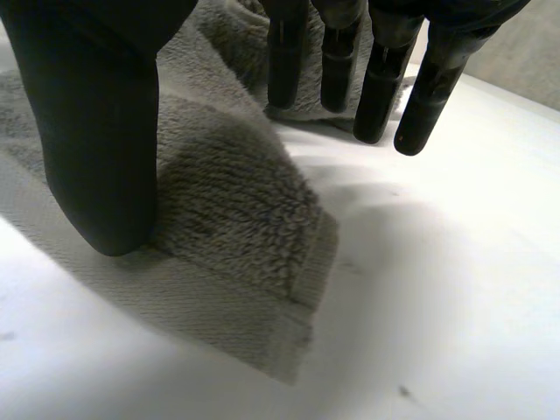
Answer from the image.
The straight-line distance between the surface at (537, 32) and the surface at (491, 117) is 35.2 cm.
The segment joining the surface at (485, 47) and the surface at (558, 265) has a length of 74.3 cm.
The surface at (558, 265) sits 18.4 cm from the camera.
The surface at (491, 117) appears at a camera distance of 46.6 cm.
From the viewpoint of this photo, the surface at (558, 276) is 17.8 cm away.
